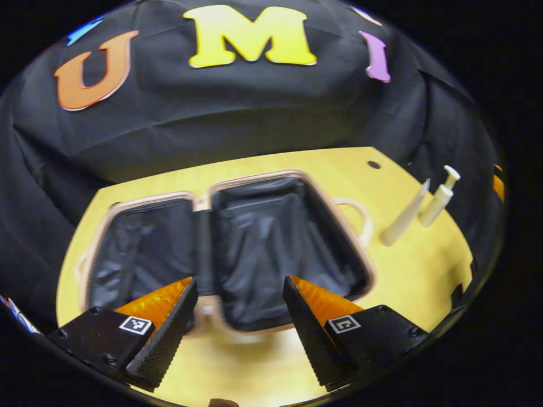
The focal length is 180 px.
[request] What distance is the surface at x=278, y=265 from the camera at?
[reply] about 27.9 centimeters
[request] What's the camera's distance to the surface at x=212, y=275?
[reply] about 20.5 centimeters
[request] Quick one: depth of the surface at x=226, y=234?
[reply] about 31.6 centimeters
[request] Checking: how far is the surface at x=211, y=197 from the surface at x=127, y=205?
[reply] about 19.8 centimeters
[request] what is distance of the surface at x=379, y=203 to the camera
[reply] about 41.5 centimeters
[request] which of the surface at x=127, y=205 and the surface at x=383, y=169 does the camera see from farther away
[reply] the surface at x=383, y=169
